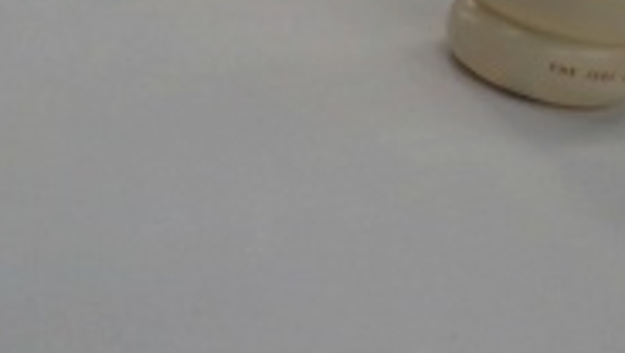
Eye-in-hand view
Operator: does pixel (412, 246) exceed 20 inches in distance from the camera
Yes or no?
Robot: No.
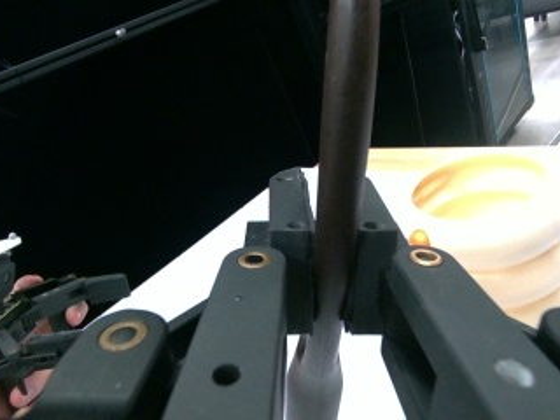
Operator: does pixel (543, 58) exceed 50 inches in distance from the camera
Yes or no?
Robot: Yes.
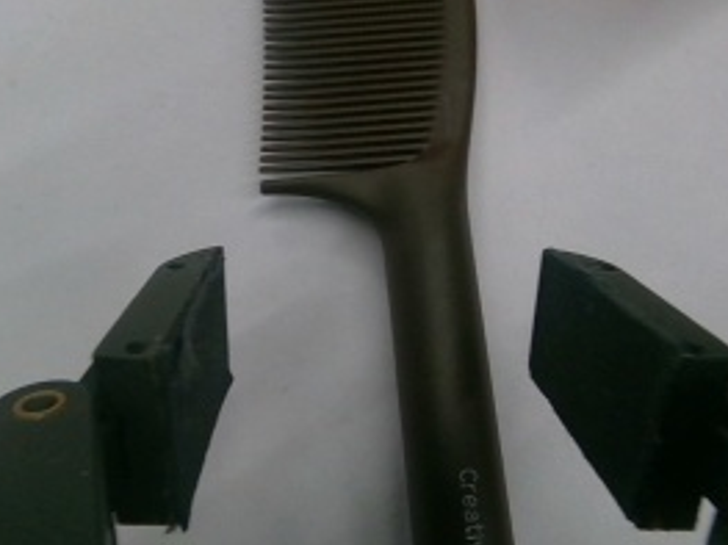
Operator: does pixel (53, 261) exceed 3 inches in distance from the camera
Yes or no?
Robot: Yes.
